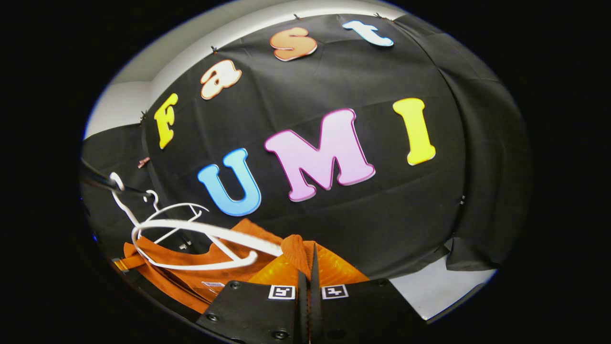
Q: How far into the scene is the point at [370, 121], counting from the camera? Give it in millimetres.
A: 493 millimetres
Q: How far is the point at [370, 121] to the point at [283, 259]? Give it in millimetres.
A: 550 millimetres
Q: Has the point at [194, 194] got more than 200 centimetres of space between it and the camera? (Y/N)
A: N
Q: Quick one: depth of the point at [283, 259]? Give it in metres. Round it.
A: 0.10 metres
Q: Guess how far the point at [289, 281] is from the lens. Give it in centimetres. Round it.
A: 7 centimetres
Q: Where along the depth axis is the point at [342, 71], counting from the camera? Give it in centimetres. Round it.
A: 44 centimetres
